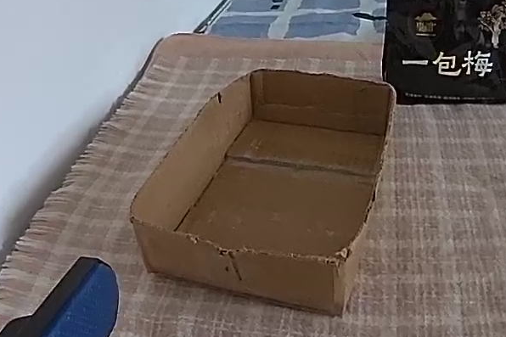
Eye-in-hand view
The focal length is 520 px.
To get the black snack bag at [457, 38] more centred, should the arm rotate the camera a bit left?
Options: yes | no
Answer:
no
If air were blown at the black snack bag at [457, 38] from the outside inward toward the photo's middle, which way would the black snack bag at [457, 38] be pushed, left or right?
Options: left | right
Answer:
left
